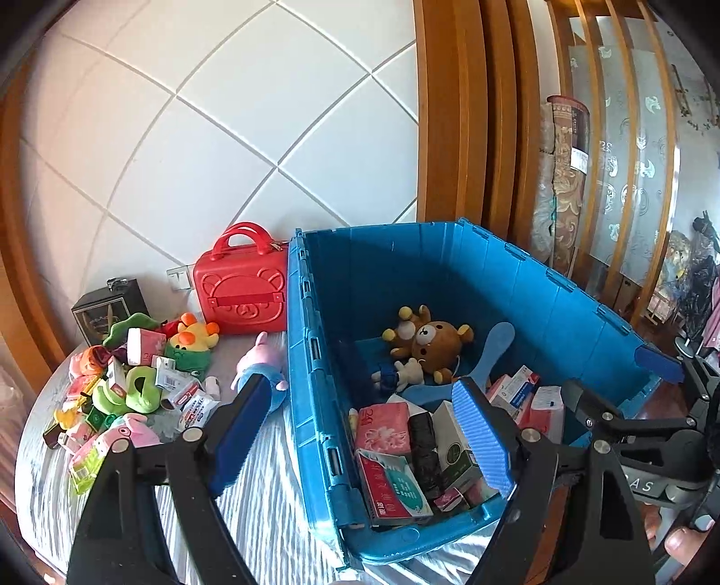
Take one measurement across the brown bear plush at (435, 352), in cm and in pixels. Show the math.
True span ≈ 11.7 cm
Edges: (425, 372), (450, 324)
Span in pixels = √((450 - 425)² + (372 - 324)²) = 54 px
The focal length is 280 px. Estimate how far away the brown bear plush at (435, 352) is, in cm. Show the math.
Distance = focal length × true span / span in pixels = 280 × 11.7 / 54 = 60.7 cm
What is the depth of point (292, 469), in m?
0.41
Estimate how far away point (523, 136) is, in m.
0.71
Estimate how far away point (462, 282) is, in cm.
61.7
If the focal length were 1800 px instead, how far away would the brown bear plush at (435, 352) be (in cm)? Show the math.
Distance = focal length × true span / span in pixels = 1800 × 11.7 / 54 = 390.0 cm
